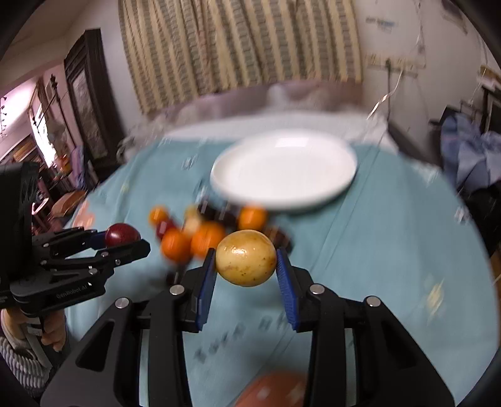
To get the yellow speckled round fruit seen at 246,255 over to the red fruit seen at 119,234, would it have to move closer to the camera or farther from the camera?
farther

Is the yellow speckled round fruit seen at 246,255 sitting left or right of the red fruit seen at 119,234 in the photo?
right

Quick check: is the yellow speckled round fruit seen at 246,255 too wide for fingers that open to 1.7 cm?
Yep.

